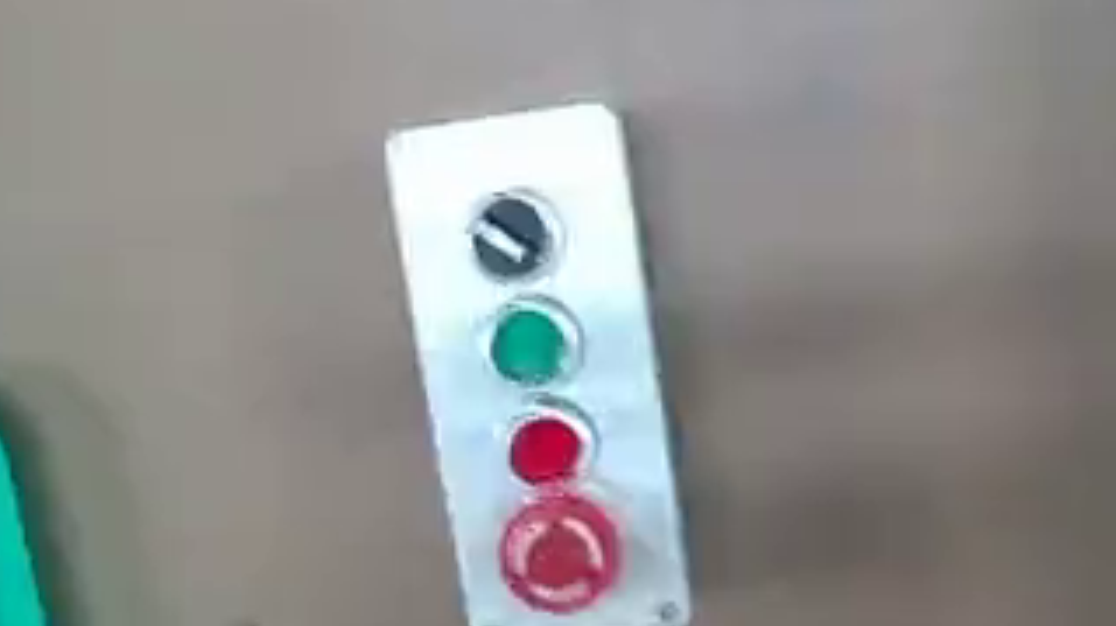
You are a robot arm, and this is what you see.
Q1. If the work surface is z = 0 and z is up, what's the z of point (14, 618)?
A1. Roughly 2.6 cm.

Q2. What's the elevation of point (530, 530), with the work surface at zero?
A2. Roughly 8.8 cm.

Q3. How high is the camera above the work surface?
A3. Roughly 48.2 cm.

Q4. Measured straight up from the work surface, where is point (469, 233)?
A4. Roughly 7.6 cm.

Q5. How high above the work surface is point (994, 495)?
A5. Roughly 0.0 cm.

